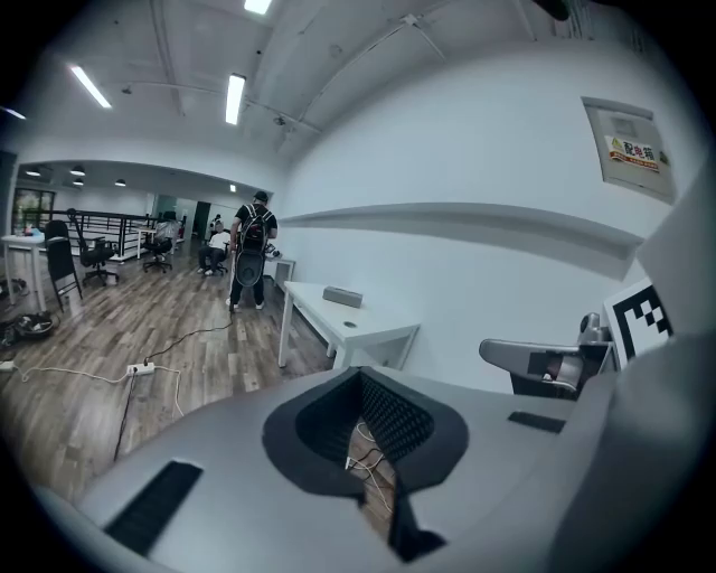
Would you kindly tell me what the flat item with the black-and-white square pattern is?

It is a printed marker board that looks like a fiducial tag.

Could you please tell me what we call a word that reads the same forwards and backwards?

A palindrome

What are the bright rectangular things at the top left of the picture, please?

Ceiling lights

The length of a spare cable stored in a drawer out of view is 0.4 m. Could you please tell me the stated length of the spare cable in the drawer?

The spare cable is stated to be 0.4 m long.

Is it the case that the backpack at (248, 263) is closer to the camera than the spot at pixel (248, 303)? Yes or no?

yes

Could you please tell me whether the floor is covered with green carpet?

No, the floor has a wood-plank look.

